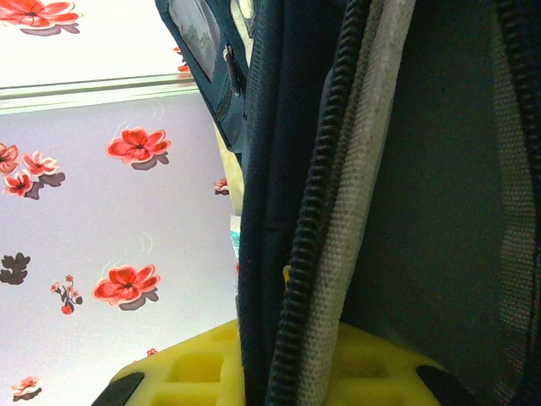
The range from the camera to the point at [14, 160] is five hundred ninety-four millimetres.
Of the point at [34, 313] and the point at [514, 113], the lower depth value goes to the point at [514, 113].
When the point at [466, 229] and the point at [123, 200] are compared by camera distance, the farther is the point at [123, 200].
